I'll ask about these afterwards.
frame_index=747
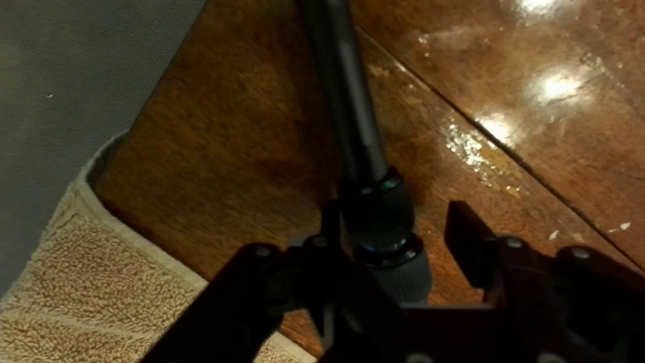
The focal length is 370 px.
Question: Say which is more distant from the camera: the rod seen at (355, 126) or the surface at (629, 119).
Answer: surface at (629, 119)

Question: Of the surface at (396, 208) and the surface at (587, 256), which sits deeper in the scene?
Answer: surface at (396, 208)

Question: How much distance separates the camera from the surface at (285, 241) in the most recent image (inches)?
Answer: 7.2

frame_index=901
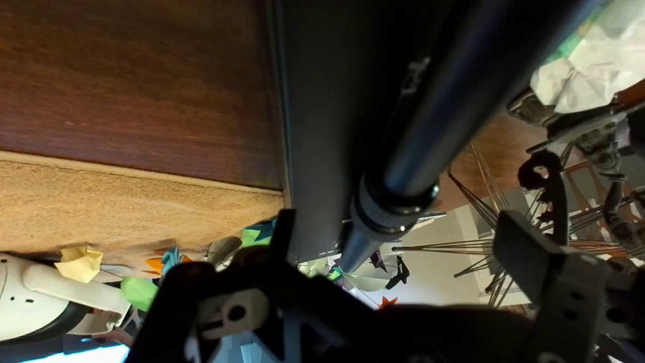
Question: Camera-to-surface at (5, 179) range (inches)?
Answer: 10.5

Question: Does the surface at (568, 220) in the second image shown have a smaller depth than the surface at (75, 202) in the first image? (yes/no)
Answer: No

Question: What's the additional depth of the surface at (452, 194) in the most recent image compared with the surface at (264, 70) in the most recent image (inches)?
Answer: 13.4

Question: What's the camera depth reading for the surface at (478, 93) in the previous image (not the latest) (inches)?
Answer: 6.5

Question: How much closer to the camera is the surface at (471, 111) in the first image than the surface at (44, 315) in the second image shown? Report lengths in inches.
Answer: 10.0

